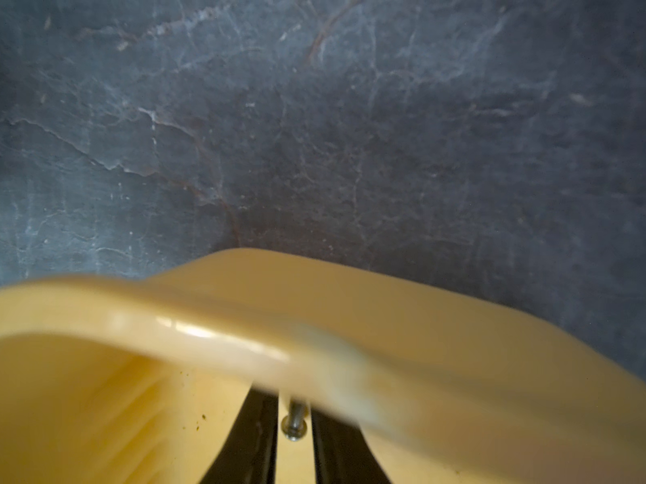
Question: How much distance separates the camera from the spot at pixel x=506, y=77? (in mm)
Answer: approx. 77 millimeters

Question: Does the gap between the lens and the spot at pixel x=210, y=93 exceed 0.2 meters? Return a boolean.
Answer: false

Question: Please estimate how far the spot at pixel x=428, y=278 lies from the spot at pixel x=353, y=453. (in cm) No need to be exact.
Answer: approx. 5 centimeters

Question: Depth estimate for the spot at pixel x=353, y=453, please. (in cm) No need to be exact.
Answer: approx. 6 centimeters

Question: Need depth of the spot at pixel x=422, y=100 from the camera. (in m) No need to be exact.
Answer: approx. 0.08 meters

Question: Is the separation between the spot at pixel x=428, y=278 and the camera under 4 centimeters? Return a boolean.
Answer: false

